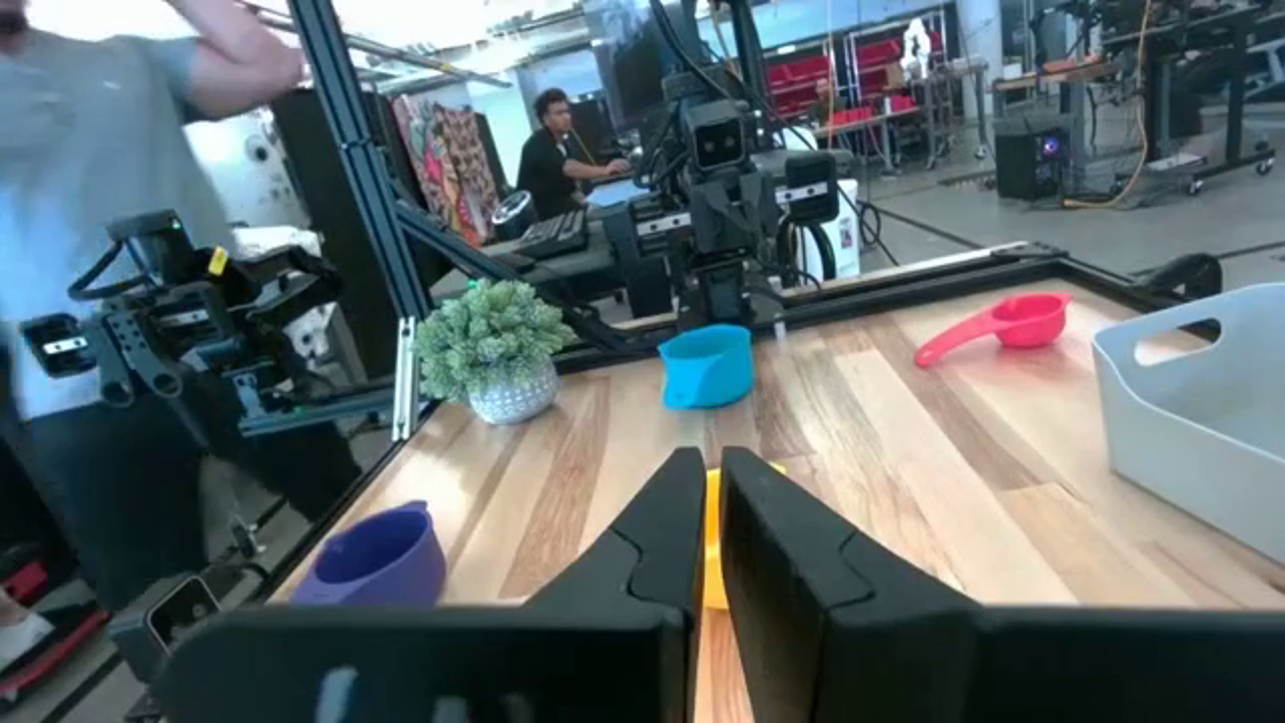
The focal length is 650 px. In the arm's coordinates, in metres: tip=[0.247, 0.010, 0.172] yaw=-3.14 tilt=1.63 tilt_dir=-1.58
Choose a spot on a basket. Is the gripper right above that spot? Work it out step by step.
Basket: at (1215, 448)
Where the gripper would land: below the image
Gap right in the image: about 0.235 m
Gap up in the image: about 0.183 m
Image right, in the arm's axes = (cos(yaw), sin(yaw)) = (cos(-3.14), sin(-3.14)) = (-1.000, -0.002)
Image up, in the arm's axes = (-sin(yaw), cos(yaw)) = (0.002, -1.000)
Move = gap right * image right + gap up * image up = 0.235 * (-1.000, -0.002) + 0.183 * (0.002, -1.000) = (-0.235, -0.183) m
Target = tip + move = (0.247, 0.010) + (-0.235, -0.183) = (0.012, -0.173) m
Distance to move = sqrt((-0.235)^2 + (-0.183)^2) = 0.298 m
Lined up (within 0.02 m)? 0.298 >= 0.02, so no
